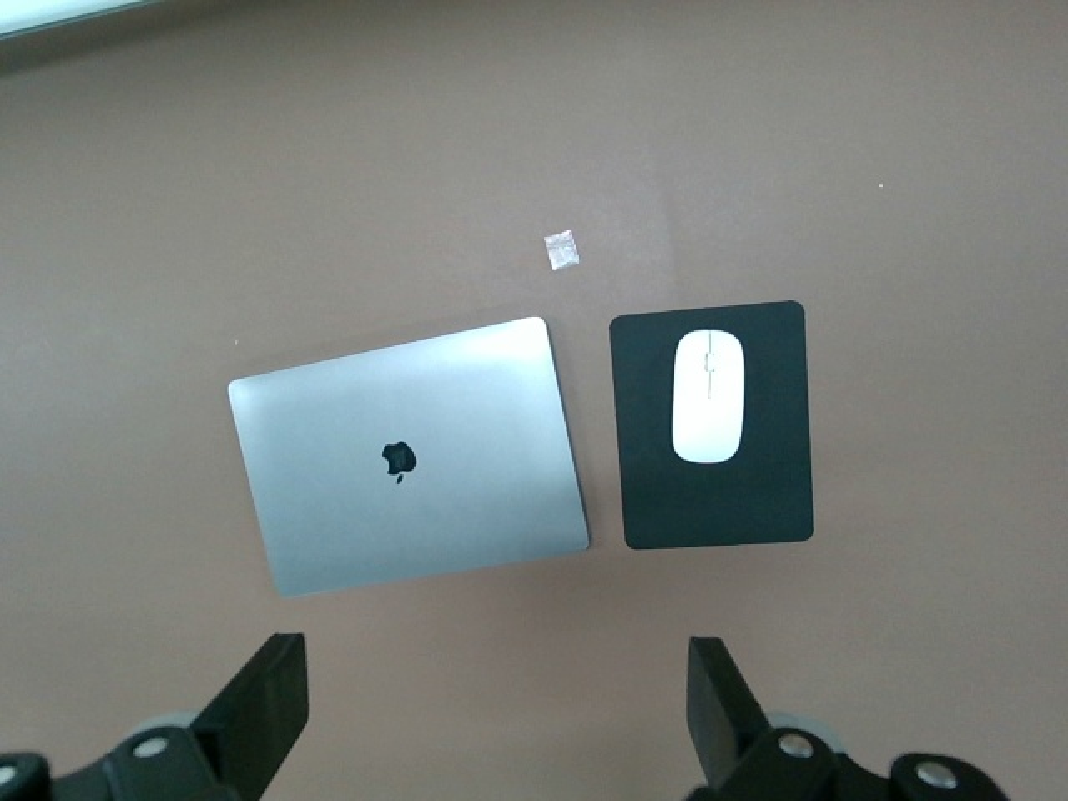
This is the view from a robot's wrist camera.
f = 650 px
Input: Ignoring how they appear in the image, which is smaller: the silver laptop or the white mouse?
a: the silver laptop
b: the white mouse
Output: b
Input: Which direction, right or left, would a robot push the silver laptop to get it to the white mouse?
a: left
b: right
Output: b
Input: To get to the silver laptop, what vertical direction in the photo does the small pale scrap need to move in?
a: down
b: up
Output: a
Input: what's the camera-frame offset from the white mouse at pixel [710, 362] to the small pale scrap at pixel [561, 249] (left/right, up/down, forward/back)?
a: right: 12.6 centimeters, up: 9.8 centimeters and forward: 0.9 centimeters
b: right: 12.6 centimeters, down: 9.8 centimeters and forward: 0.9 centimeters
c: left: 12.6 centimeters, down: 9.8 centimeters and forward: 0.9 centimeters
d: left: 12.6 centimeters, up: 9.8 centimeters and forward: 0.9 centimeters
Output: d
